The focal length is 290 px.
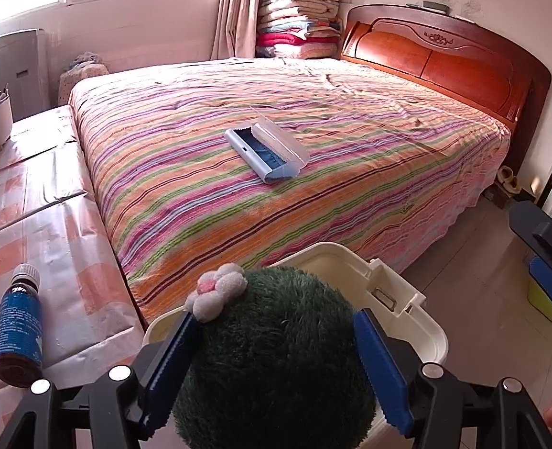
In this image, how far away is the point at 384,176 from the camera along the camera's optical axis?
483 millimetres

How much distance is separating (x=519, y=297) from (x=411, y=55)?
174.2cm

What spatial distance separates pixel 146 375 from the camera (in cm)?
7.0

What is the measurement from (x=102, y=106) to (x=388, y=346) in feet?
2.904

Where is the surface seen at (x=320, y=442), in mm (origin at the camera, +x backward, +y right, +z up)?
(-90, 18, -84)

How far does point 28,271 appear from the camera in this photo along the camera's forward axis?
195mm

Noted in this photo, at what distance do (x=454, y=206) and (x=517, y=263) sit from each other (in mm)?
649

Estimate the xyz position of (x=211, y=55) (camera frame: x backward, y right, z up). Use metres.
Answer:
(-2.481, -0.630, 1.656)

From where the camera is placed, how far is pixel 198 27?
2.249 m

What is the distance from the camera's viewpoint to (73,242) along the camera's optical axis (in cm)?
27.1

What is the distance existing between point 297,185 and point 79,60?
7.794ft

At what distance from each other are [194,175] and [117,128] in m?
0.299

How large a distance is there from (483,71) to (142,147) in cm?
202.5

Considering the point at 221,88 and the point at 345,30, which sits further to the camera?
the point at 345,30

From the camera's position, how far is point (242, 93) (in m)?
0.767

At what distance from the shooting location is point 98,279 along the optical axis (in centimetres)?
23.5

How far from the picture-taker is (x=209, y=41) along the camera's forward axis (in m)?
2.395

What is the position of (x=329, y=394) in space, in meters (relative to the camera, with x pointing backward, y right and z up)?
(-0.095, 0.020, -0.063)

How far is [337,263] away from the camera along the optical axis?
299 millimetres

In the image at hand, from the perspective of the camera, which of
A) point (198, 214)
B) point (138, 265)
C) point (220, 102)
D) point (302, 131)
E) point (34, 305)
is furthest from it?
point (220, 102)

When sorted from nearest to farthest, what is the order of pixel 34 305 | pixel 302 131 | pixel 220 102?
pixel 34 305
pixel 302 131
pixel 220 102

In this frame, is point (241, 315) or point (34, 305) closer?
point (241, 315)
